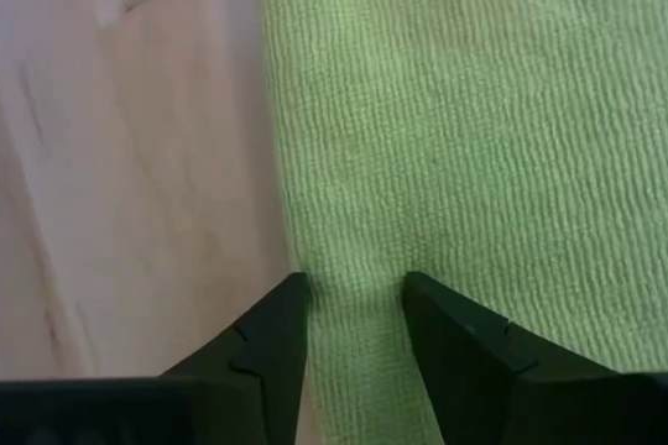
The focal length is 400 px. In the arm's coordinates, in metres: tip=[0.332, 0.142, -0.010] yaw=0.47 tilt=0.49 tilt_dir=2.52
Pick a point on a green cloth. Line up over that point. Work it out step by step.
Green cloth: at (501, 125)
Where the gripper would land: (367, 288)
Error right in the picture ≈ 0.035 m
Error up in the picture ≈ 0.043 m
Picture right, in the arm's axes = (cos(yaw), sin(yaw)) = (cos(0.47), sin(0.47)) = (0.892, 0.453)
Picture up, in the arm's axes = (-sin(yaw), cos(yaw)) = (-0.453, 0.892)
Move = error right · picture right + error up · picture up = 0.035 · (0.892, 0.453) + 0.043 · (-0.453, 0.892) = (0.012, 0.054) m
Goal = tip + move = (0.332, 0.142) + (0.012, 0.054) = (0.344, 0.196) m
Distance to move = √(0.012² + 0.054²) = 0.055 m
Lined up before the move (within 0.02 m)? 0.055 ≥ 0.02, so no
